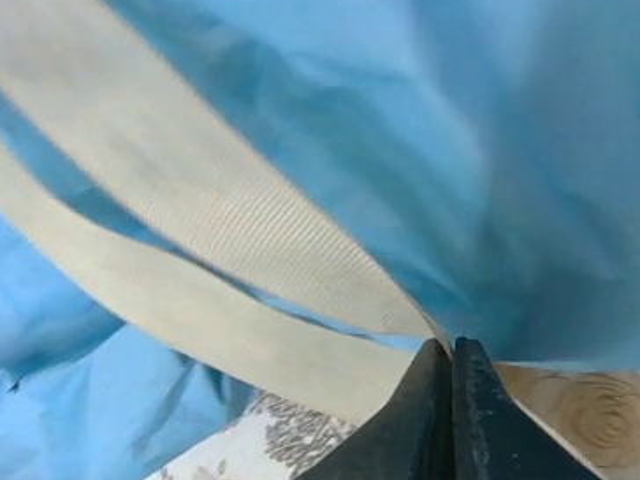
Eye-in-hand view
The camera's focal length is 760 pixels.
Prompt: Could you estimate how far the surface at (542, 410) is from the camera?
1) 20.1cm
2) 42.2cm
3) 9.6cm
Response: 1) 20.1cm

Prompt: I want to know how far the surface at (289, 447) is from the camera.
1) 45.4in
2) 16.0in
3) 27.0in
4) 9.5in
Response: 4) 9.5in

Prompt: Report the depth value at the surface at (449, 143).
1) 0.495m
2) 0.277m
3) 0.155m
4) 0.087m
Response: 3) 0.155m

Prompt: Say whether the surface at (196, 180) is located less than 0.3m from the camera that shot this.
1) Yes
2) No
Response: 1) Yes

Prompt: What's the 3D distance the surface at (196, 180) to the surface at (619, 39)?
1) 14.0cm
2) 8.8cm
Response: 2) 8.8cm

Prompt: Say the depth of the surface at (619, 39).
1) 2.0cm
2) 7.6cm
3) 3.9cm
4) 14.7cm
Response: 4) 14.7cm

